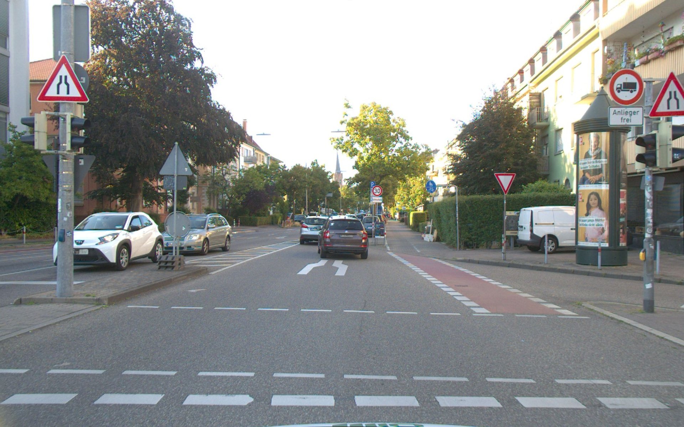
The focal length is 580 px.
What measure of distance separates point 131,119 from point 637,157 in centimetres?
3030

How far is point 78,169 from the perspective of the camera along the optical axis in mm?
35594

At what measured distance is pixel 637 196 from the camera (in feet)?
86.5

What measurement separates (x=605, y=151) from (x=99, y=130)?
103 feet

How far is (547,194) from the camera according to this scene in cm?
2684

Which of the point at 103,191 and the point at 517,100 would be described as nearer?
the point at 517,100

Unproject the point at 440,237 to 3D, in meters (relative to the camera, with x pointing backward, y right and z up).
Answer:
(-34.75, 5.62, -1.56)

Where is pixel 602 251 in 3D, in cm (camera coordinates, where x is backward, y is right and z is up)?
(-1746, 774, -119)

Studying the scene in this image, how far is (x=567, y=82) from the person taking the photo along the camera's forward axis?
110 feet

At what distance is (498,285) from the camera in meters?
13.6

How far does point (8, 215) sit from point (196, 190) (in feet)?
117

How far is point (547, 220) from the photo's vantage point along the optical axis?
2299cm

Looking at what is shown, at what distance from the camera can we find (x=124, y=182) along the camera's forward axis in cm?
4373

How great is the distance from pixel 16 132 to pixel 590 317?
41040 mm

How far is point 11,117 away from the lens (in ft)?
130

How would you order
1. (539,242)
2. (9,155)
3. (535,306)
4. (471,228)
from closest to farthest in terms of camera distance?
(535,306), (539,242), (471,228), (9,155)

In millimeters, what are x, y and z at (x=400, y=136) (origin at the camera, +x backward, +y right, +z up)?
(-45522, 4153, 5562)

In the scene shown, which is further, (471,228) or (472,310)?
(471,228)

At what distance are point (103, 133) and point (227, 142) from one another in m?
9.95

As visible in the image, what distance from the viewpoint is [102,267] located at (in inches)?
578

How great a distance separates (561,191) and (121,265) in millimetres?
22508

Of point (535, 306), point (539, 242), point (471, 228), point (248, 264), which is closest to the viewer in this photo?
point (535, 306)

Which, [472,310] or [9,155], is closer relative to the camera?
[472,310]
